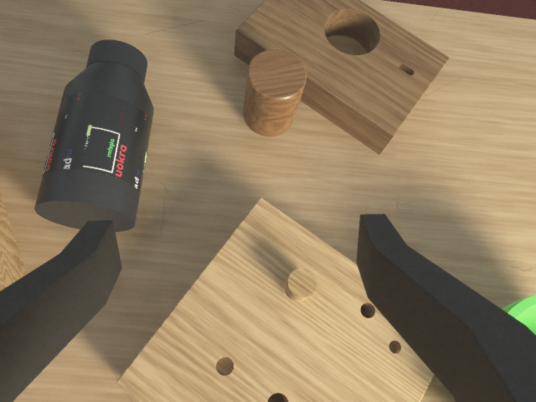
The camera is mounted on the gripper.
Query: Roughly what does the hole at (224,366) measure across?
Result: About 0.3 inches.
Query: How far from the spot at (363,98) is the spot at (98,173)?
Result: About 5.7 inches.
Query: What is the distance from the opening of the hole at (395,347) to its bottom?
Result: About 0.2 inches.
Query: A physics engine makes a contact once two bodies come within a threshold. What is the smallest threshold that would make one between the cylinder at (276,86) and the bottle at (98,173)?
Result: About 1.9 inches.
